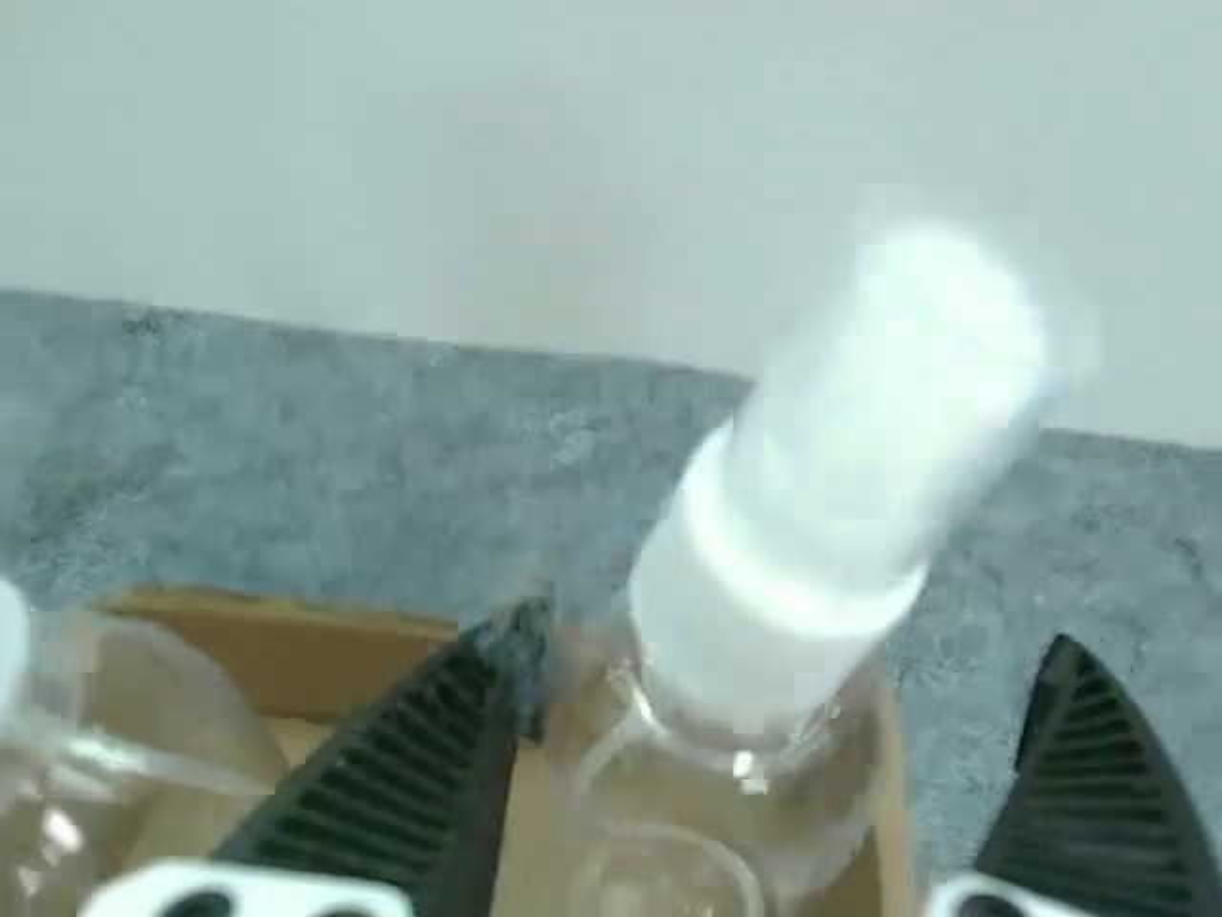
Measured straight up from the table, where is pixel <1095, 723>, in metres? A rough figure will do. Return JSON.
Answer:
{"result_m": 0.09}
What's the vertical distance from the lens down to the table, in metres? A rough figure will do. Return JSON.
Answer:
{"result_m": 0.18}
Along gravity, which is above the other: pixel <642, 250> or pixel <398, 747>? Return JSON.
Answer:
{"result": "pixel <398, 747>"}
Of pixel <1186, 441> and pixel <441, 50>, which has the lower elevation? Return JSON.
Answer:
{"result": "pixel <1186, 441>"}
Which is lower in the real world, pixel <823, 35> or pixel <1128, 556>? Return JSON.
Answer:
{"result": "pixel <1128, 556>"}
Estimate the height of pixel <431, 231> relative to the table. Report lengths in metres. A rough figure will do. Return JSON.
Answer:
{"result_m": 0.04}
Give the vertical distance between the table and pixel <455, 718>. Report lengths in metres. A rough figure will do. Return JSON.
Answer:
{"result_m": 0.09}
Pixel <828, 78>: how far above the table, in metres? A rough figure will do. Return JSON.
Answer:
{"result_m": 0.09}
